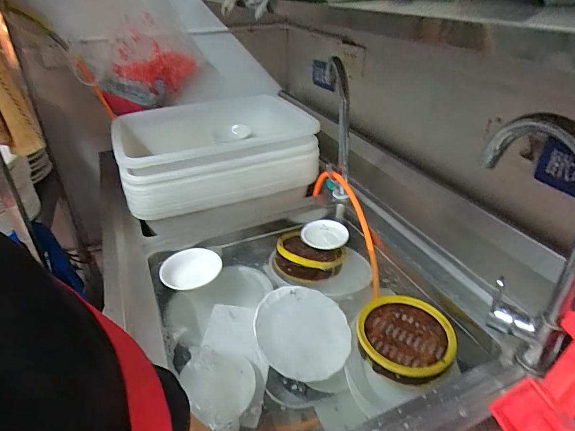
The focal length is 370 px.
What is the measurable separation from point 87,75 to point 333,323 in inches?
41.72

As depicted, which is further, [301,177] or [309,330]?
[301,177]

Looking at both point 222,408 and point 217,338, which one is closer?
point 222,408

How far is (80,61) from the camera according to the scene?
44.31 inches

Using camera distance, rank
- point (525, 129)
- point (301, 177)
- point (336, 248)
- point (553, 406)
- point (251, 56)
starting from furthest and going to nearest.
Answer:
point (251, 56) > point (301, 177) > point (336, 248) > point (525, 129) > point (553, 406)

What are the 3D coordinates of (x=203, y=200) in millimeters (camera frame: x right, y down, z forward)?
(-214, -38, 939)

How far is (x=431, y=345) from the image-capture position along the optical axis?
659 millimetres

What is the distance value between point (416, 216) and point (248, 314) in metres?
0.532

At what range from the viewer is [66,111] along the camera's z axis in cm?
120.2

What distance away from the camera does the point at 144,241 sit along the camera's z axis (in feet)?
2.797

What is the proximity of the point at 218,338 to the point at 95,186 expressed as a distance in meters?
0.966

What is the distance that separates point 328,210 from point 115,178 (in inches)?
32.24

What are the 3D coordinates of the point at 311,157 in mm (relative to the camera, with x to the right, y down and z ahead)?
(63, -158, 1015)

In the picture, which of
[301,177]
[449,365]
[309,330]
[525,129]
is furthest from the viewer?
[301,177]

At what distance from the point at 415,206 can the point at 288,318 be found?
49.3 cm

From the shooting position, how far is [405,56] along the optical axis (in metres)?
0.947

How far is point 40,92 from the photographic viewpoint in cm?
118.6

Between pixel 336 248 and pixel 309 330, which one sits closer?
pixel 309 330

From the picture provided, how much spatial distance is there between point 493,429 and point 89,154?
134.9 centimetres

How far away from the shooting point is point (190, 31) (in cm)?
126.7

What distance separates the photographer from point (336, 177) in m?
0.968

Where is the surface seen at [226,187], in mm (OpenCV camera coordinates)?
(-157, -72, 951)

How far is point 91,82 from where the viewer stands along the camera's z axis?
1.130 metres
